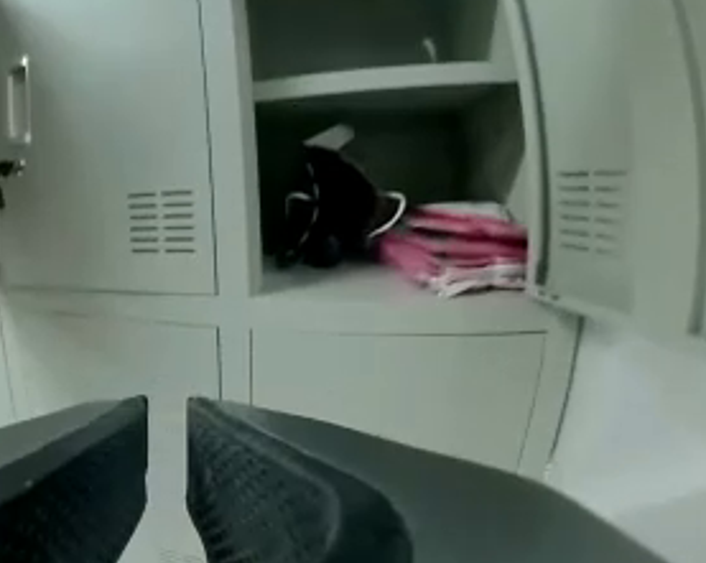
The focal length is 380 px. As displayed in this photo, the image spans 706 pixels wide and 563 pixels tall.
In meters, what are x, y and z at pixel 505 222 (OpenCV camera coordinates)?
(0.150, -0.052, 0.400)

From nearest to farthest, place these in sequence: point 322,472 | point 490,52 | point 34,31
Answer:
1. point 322,472
2. point 34,31
3. point 490,52

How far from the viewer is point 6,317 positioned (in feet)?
1.094

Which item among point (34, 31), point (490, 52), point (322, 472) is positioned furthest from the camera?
point (490, 52)

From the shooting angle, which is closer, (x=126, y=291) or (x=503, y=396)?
(x=126, y=291)

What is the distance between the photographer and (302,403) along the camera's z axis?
36.6 cm

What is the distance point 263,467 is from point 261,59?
72.3cm

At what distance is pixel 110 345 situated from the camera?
34.6cm

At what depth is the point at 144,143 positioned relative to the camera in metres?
0.302

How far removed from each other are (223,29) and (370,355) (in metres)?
0.318

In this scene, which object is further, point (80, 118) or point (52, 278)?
point (52, 278)

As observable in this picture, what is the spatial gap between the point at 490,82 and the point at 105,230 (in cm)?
40.5

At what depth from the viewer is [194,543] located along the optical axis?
409 millimetres

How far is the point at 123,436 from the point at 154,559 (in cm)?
49.8

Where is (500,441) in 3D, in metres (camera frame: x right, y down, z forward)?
(0.145, 0.148, 0.384)

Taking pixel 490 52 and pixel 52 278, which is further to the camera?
pixel 490 52

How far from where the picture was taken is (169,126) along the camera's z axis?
30.1 centimetres

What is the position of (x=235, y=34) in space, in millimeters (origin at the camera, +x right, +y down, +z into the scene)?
(-86, -218, 290)

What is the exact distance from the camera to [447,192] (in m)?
0.704

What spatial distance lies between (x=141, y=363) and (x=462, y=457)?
1.068ft

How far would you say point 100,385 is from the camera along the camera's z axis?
0.356m

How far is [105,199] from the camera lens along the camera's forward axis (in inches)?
12.22

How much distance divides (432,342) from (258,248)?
0.172 m
